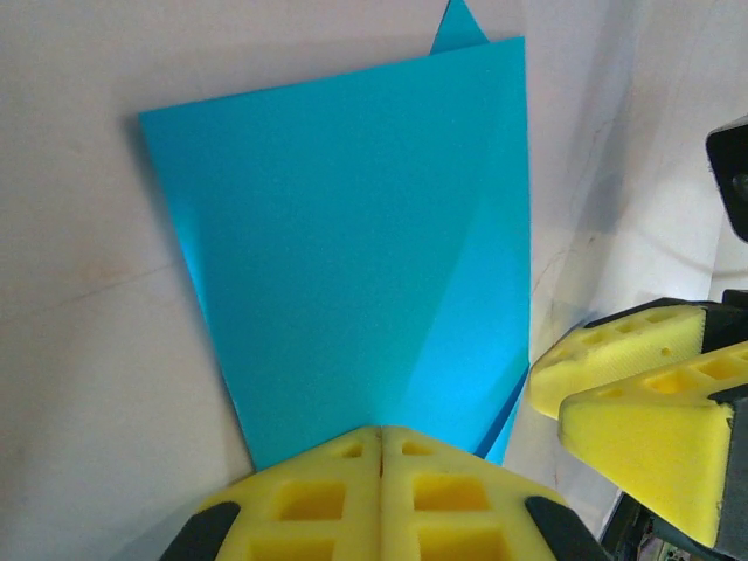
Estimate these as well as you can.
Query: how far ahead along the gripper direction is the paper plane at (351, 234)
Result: 0.6 cm
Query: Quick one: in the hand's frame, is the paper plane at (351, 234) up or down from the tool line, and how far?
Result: up by 4.5 cm
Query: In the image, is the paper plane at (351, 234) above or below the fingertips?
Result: above
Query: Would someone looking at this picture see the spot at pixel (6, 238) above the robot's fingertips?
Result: yes
